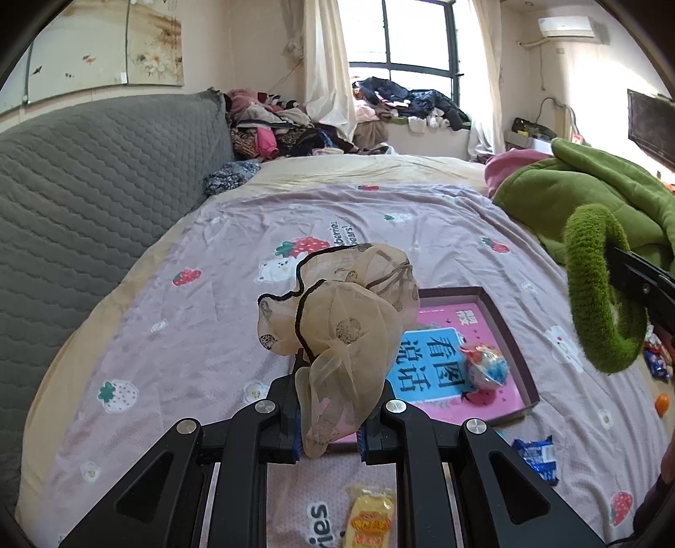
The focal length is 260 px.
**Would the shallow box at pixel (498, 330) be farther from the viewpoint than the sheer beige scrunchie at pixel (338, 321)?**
Yes.

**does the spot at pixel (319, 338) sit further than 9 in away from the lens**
No.

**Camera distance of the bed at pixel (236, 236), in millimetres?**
617 mm.

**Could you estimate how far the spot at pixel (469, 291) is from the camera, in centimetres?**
39.2 cm.

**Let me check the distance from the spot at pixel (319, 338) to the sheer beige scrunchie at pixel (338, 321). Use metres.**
0.009 m.

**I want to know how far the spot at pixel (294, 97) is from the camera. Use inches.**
77.4 in.

